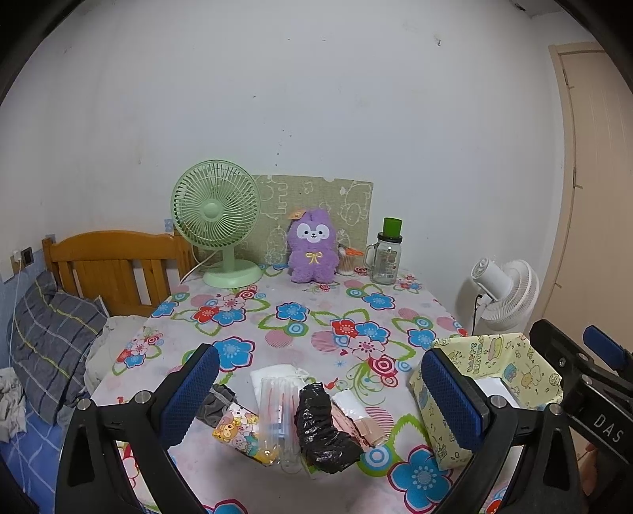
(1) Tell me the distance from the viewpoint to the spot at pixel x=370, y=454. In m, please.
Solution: Maybe 0.229 m.
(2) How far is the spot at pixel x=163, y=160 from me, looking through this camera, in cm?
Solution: Close to 60.7 cm.
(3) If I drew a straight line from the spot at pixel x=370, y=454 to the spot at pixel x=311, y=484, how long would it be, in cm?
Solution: About 7.9 cm.
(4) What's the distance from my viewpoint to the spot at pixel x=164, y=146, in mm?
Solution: Depth: 590 mm.
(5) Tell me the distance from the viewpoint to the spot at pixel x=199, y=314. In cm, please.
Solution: Looks like 47.9 cm.
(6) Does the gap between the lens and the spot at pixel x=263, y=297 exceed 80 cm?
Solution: no
